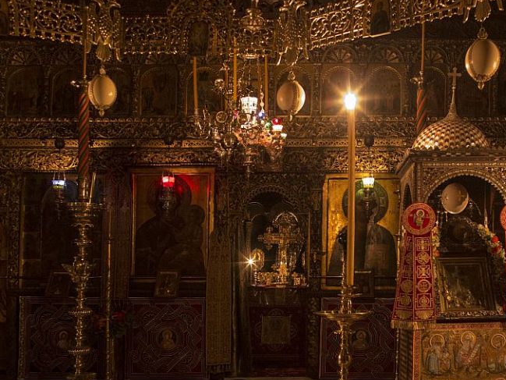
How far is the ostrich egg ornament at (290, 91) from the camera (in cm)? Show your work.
Endpoints: (291, 70), (290, 117)
Physical span ~ 29.7 cm
Apparent span = sqrt((291 - 290)**2 + (117 - 70)**2) = 47 px
Focal length ~ 650 px
Distance = focal length * physical span / apparent span = 650 * 29.7 / 47 = 410.7 cm
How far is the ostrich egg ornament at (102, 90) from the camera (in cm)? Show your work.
Endpoints: (91, 79), (113, 105)
Physical span ~ 22.8 cm
Apparent span = sqrt((113 - 91)**2 + (105 - 79)**2) = 34 px
Distance = focal length * physical span / apparent span = 650 * 22.8 / 34 = 435.9 cm
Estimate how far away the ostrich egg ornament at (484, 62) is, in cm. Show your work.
Endpoints: (482, 27), (480, 89)
Physical span ~ 32.7 cm
Apparent span = sqrt((482 - 480)**2 + (89 - 27)**2) = 62 px
Distance = focal length * physical span / apparent span = 650 * 32.7 / 62 = 342.8 cm
